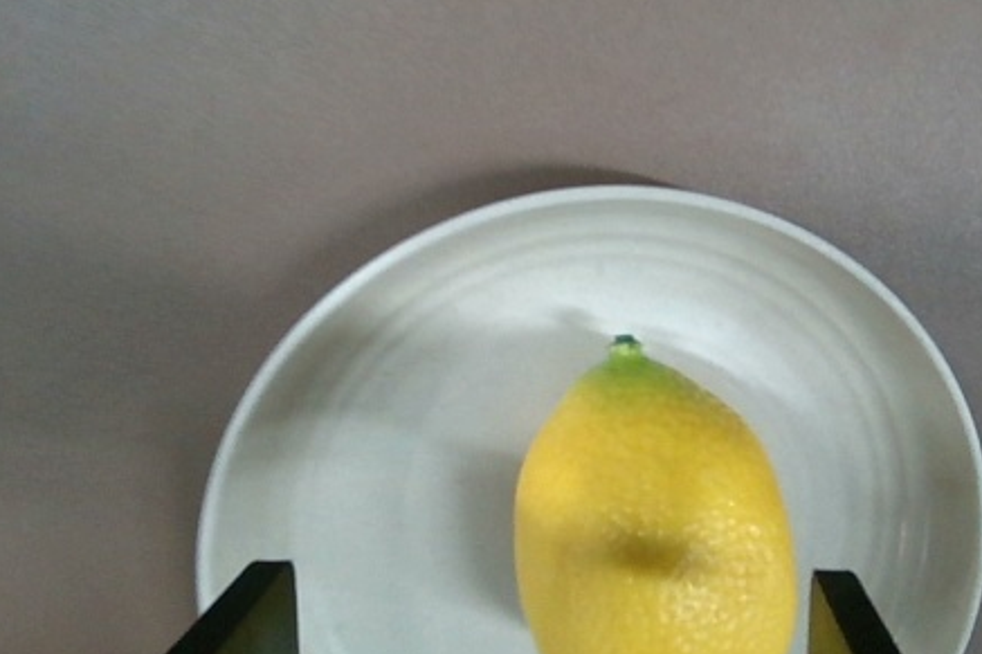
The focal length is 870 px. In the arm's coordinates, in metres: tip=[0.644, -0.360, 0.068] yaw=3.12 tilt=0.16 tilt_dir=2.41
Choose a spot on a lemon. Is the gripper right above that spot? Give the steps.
Lemon: pixel (650, 529)
Spot straight below the gripper: (548, 559)
Offset right in the picture ≈ 0.021 m
Offset up in the picture ≈ 0.009 m
Picture right, in the arm's axes = (cos(yaw), sin(yaw)) = (cos(3.12), sin(3.12)) = (-1.000, 0.022)
Picture up, in the arm's axes = (-sin(yaw), cos(yaw)) = (-0.022, -1.000)
Move = offset right · picture right + offset up · picture up = 0.021 · (-1.000, 0.022) + 0.009 · (-0.022, -1.000) = (-0.021, -0.009) m
Target = tip + move = (0.644, -0.360) + (-0.021, -0.009) = (0.623, -0.369) m
Distance to move = √((-0.021)² + (-0.009)²) = 0.023 m
Lined up (within 0.02 m)? 0.023 ≥ 0.02, so no
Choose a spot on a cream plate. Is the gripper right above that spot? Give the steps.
Cream plate: pixel (374, 441)
Spot straight below the gripper: (548, 559)
Offset right in the picture ≈ -0.041 m
Offset up in the picture ≈ 0.012 m
Picture right, in the arm's axes = (cos(yaw), sin(yaw)) = (cos(3.12), sin(3.12)) = (-1.000, 0.022)
Picture up, in the arm's axes = (-sin(yaw), cos(yaw)) = (-0.022, -1.000)
Move = offset right · picture right + offset up · picture up = -0.041 · (-1.000, 0.022) + 0.012 · (-0.022, -1.000) = (0.041, -0.013) m
Target = tip + move = (0.644, -0.360) + (0.041, -0.013) = (0.685, -0.373) m
Distance to move = √(0.041² + (-0.013)²) = 0.043 m
Lined up (within 0.02 m)? 0.043 ≥ 0.02, so no
